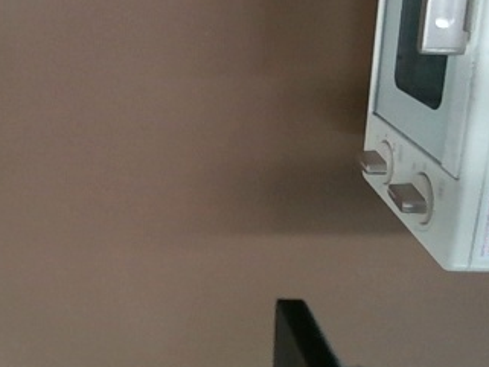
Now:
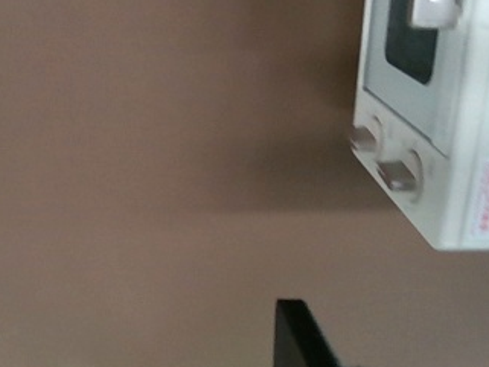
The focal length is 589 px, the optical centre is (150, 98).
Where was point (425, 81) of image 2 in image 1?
[435, 106]
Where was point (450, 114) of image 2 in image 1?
[459, 138]
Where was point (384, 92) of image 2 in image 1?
[394, 116]
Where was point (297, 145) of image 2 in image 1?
[308, 168]
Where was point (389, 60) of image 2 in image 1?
[399, 85]
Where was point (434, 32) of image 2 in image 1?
[444, 58]
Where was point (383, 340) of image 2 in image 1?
[393, 366]
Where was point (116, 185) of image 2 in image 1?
[130, 205]
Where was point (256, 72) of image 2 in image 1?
[269, 96]
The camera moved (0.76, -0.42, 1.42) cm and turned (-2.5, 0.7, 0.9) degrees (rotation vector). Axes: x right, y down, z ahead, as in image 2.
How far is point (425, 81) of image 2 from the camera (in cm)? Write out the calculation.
Match in image 1: (435, 106)
Lens distortion: small
With the camera's turn undone = (435, 106) rotated by (2.5, -0.7, -0.9) degrees = (426, 76)
Shift in y = 76 - 81 = -5 px, too small to triangulate
Depth ≈ 38.7 cm
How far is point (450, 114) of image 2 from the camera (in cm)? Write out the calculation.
Match in image 1: (459, 138)
Lens distortion: small
With the camera's turn undone = (459, 138) rotated by (2.5, -0.7, -0.9) degrees = (450, 107)
Shift in y = 107 - 114 = -7 px, too small to triangulate
Depth ≈ 35.1 cm
